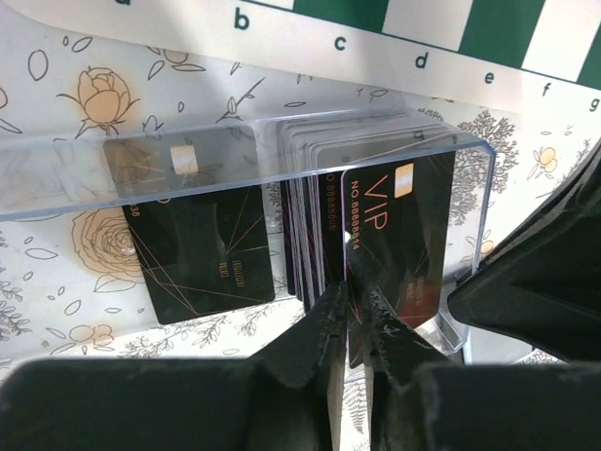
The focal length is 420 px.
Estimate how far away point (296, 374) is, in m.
0.069
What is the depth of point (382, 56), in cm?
17.1
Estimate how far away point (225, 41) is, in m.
0.149
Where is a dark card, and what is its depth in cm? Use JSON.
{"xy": [199, 233], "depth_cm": 17.6}
